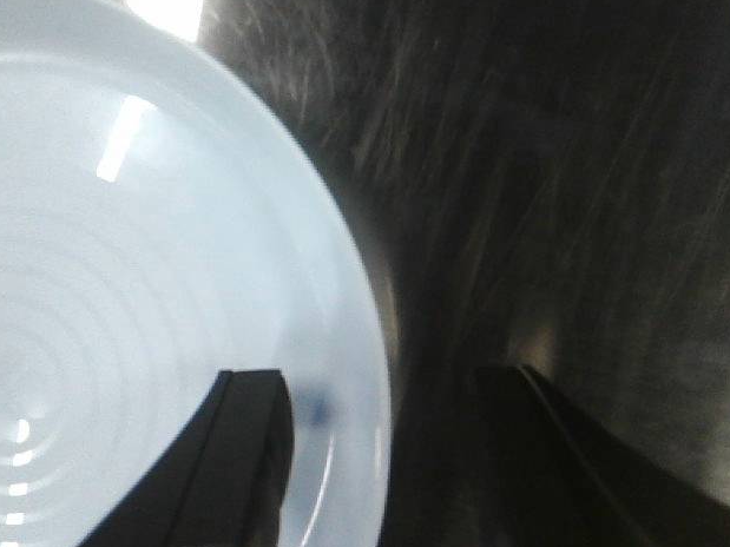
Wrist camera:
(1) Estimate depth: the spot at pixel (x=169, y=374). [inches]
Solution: 5.9 inches
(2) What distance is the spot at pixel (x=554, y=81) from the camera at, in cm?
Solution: 14.4 centimetres
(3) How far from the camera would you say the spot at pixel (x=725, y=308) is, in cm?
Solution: 13.8 centimetres
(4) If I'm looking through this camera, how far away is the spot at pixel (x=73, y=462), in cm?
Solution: 15.0 centimetres
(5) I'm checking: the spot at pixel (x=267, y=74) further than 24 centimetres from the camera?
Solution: no
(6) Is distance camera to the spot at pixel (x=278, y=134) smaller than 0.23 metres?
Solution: yes
